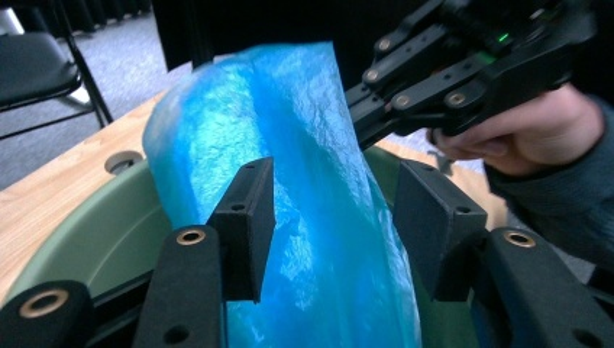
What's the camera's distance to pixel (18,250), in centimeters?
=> about 34.1 centimeters
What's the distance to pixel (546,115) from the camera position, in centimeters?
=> about 16.0 centimeters
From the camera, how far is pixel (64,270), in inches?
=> about 5.6 inches
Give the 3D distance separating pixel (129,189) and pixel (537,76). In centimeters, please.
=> about 20.7 centimeters
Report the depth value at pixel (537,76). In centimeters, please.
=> about 13.6 centimeters
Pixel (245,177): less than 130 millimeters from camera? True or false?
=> true
